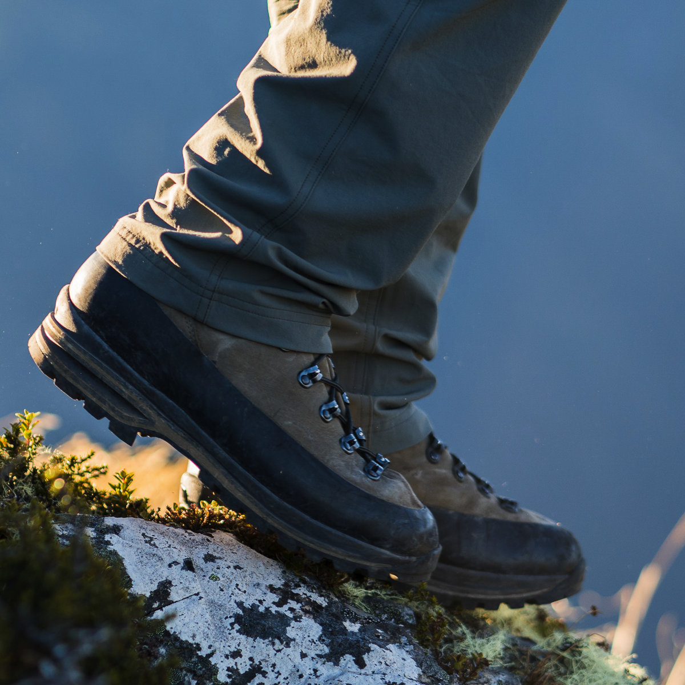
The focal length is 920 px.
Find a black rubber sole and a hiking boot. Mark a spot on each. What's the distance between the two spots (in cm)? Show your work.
Black rubber sole: at (186, 437), depth ≈ 60.1 cm
Hiking boot: at (237, 424), depth ≈ 59.5 cm
Gap across the image ≈ 3.5 cm
Depth gap = 60.1 - 59.5 = 0.6 cm
Straight-line distance = √(gap across the image² + depth gap²) = √(3.5² + 0.6²) = 3.6 cm
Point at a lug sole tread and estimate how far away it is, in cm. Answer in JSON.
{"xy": [144, 426], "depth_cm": 60.2}
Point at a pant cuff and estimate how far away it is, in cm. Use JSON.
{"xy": [210, 304], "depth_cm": 58.6}
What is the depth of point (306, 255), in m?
0.589
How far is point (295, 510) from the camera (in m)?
0.589
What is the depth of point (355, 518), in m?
0.592
